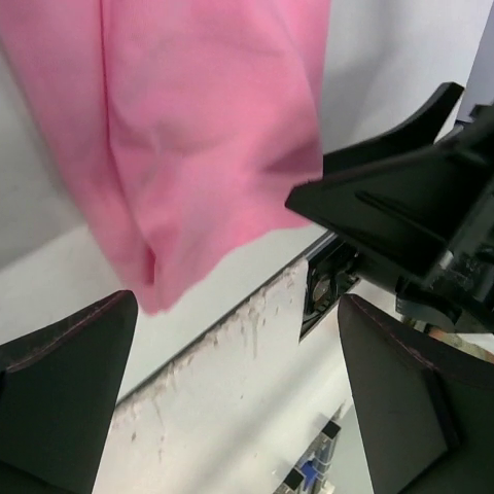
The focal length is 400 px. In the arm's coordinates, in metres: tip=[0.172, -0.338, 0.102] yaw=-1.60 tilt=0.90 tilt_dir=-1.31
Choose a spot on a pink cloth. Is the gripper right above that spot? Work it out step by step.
Pink cloth: at (175, 107)
Going straight down, the gripper lands at: (134, 237)
Offset right in the picture ≈ 0.034 m
Offset up in the picture ≈ 0.049 m
Picture right, in the arm's axes = (cos(yaw), sin(yaw)) = (cos(-1.60), sin(-1.60)) = (-0.029, -1.000)
Picture up, in the arm's axes = (-sin(yaw), cos(yaw)) = (1.000, -0.029)
Move = offset right × picture right + offset up × picture up = 0.034 × (-0.029, -1.000) + 0.049 × (1.000, -0.029) = (0.048, -0.035) m
Goal = tip + move = (0.172, -0.338) + (0.048, -0.035) = (0.220, -0.373) m
Distance to move = √(0.048² + (-0.035)²) = 0.059 m
Lined up (within 0.02 m)? 0.059 ≥ 0.02, so no
